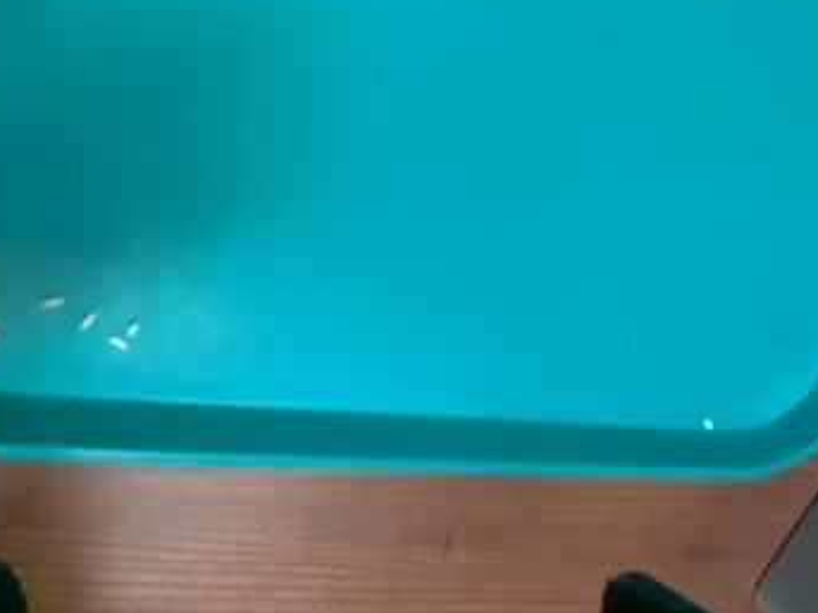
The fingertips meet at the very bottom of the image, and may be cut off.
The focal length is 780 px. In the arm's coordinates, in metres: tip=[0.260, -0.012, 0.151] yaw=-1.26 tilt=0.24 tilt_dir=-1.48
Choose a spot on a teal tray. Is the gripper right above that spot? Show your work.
Teal tray: at (521, 172)
Going straight down, the gripper lands at: (186, 186)
Offset right in the image ~ 0.108 m
Offset up in the image ~ -0.003 m
Image right, in the arm's axes = (cos(yaw), sin(yaw)) = (cos(-1.26), sin(-1.26)) = (0.306, -0.952)
Image up, in the arm's axes = (-sin(yaw), cos(yaw)) = (0.952, 0.306)
Move = offset right * image right + offset up * image up = 0.108 * (0.306, -0.952) + (-0.003) * (0.952, 0.306) = (0.030, -0.104) m
New position = tip + move = (0.260, -0.012) + (0.030, -0.104) = (0.290, -0.116) m
Length of the move = sqrt(0.030**2 + (-0.104)**2) = 0.108 m
Lined up (within 0.02 m)? 0.108 >= 0.02, so no
